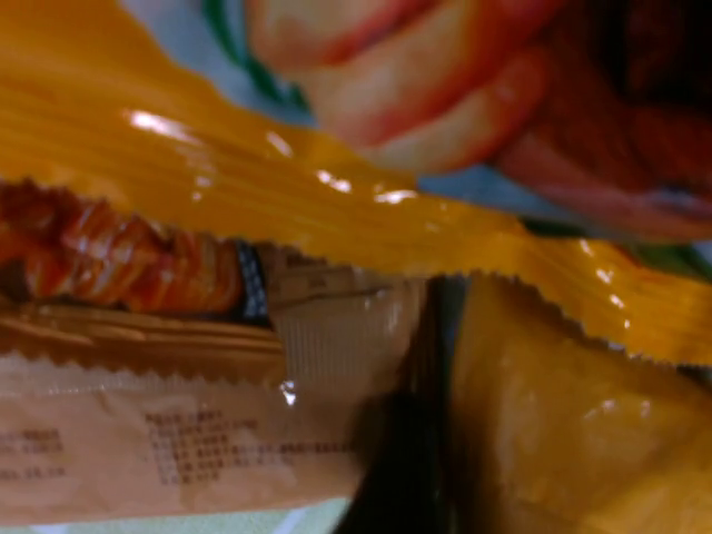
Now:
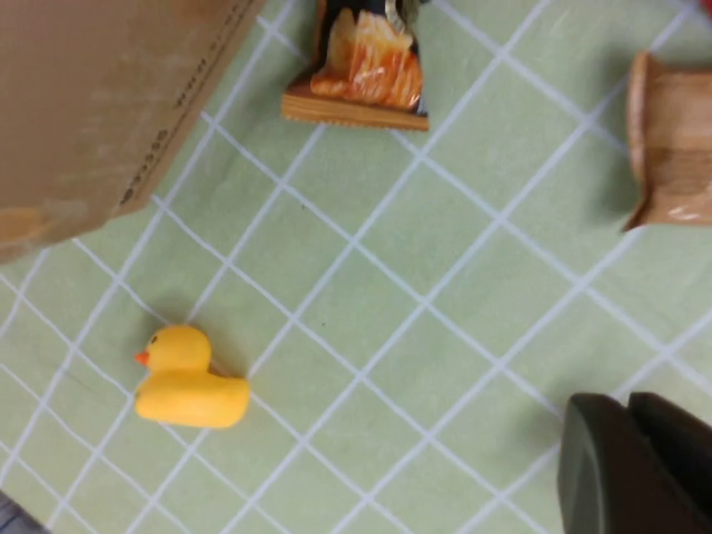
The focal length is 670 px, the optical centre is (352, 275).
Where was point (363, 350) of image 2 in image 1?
out of view
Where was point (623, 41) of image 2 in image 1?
out of view
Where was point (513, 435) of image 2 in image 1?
out of view
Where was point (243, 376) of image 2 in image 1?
out of view
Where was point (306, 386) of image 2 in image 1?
out of view
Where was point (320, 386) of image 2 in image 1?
out of view
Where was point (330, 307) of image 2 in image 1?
out of view
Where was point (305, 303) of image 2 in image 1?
out of view
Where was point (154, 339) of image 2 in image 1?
out of view
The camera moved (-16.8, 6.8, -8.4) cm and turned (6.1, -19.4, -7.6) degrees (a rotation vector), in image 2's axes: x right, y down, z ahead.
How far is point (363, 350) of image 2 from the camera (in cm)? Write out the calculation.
Same point in image 1: out of view, so can't triangulate
Depth by eye ≈ 30.1 cm
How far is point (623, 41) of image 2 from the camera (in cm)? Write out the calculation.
Same point in image 1: out of view, so can't triangulate
Depth by eye ≈ 23.4 cm
